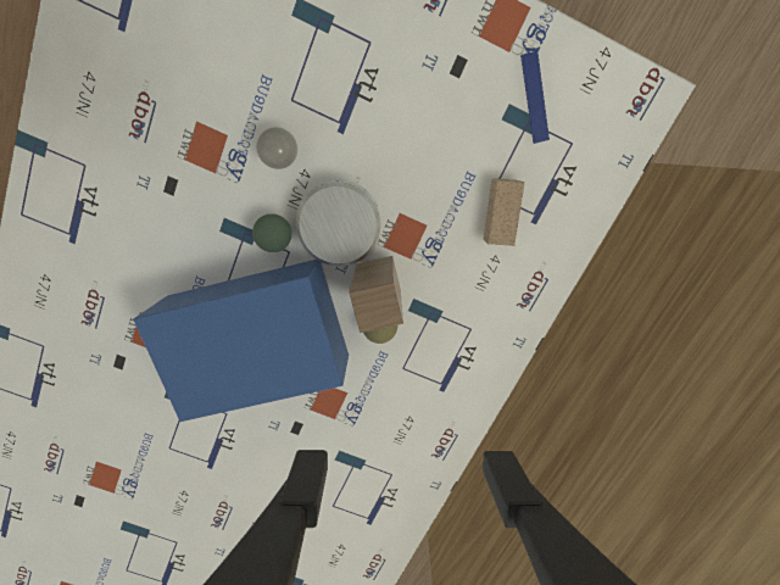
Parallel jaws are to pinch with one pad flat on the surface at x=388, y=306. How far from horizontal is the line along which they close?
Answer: 90 degrees
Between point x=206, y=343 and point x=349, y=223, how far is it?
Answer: 184 millimetres
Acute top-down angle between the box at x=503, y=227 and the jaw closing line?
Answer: 87 degrees
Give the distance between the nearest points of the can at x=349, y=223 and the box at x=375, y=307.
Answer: 7 millimetres
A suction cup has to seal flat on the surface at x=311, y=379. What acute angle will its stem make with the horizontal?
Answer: 90 degrees
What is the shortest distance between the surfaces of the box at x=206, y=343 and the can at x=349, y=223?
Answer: 6 millimetres
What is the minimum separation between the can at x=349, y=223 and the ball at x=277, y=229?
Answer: 8 millimetres
